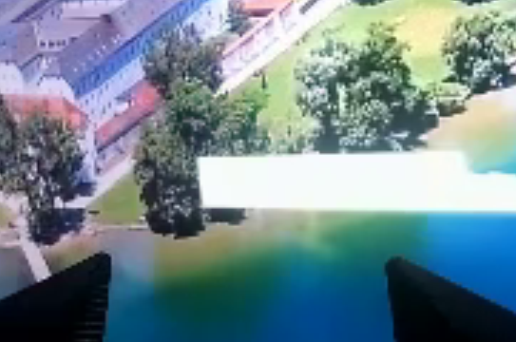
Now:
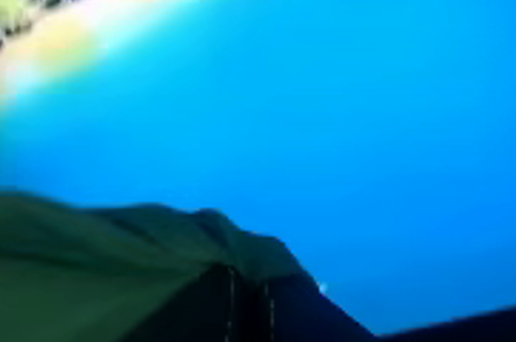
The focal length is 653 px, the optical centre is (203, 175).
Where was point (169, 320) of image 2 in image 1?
on the gripper
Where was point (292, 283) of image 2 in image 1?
on the gripper
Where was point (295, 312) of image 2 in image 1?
on the gripper
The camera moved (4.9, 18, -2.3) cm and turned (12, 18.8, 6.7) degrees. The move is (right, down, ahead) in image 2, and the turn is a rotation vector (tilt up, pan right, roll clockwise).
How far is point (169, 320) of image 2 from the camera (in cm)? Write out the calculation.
Same point in image 1: it moves with the camera, so can't triangulate
Depth ≈ 12.4 cm
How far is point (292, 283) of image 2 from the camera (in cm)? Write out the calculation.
Same point in image 1: it moves with the camera, so can't triangulate
Depth ≈ 14.6 cm
